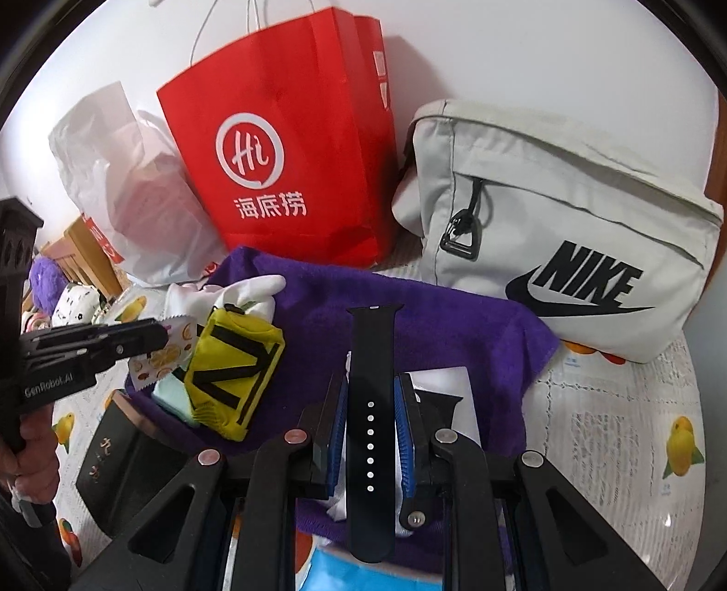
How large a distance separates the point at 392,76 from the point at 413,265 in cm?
22.7

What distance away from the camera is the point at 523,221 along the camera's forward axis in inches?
7.01

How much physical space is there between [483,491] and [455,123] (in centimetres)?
22.3

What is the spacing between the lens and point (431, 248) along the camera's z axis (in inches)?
9.41

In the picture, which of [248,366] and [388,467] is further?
[248,366]

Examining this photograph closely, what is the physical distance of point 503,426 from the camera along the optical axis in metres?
0.15

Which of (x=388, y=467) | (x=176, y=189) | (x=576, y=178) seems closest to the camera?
(x=388, y=467)

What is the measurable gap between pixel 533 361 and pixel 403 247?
202 mm

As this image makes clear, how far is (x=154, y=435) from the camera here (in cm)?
15.7

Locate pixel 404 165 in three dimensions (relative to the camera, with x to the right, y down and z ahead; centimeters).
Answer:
(4.2, -13.6, 27.4)

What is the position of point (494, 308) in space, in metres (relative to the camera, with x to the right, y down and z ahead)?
(0.106, 0.010, 0.213)

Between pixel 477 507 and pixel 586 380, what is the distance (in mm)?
221

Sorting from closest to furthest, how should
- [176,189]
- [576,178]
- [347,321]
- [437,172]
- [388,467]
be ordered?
1. [388,467]
2. [576,178]
3. [437,172]
4. [347,321]
5. [176,189]

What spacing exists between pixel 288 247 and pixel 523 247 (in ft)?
0.80

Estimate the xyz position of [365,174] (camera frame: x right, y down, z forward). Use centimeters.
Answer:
(0.1, -10.7, 23.5)

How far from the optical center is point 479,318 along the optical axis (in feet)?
0.71

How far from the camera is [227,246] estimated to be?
362 mm

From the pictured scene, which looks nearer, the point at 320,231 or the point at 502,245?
the point at 502,245

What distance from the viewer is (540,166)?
0.16 metres

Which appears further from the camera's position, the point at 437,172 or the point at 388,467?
the point at 437,172

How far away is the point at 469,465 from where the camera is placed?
62 millimetres

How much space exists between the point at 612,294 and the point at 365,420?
0.21 metres

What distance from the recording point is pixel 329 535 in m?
0.12
